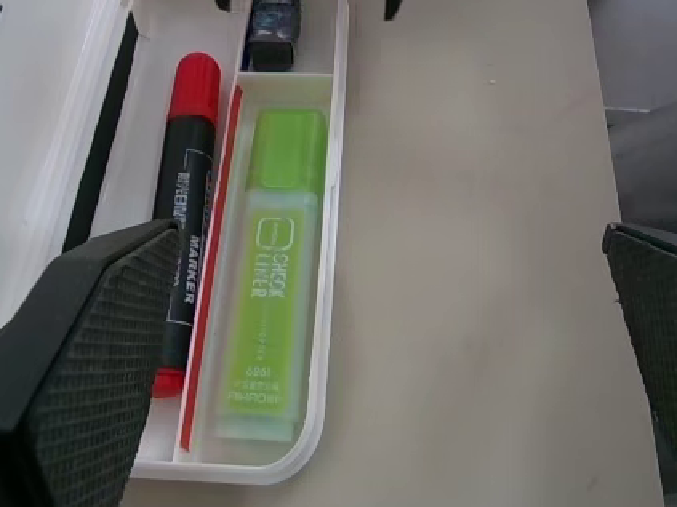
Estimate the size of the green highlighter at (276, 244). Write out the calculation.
True span ≈ 10.8 cm
Edge pixels: (256, 439), (291, 108)
Apparent span = √((291 − 256)² + (439 − 108)²) = 333 px
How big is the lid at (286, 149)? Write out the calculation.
True span ≈ 2.5 cm
Edge pixels: (253, 146), (326, 153)
Apparent span = √((326 − 253)² + (153 − 146)²) = 73 px
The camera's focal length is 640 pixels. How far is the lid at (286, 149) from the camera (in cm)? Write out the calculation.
Distance from the camera = focal length × true span / apparent span = 640 × 2.5 / 73 = 21.9 cm
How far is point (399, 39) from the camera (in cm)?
24.4
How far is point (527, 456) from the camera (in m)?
0.175
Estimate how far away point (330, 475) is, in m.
0.177
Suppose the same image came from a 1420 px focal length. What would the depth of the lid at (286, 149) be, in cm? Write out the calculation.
Distance from the camera = focal length × true span / apparent span = 1420 × 2.5 / 73 = 48.6 cm
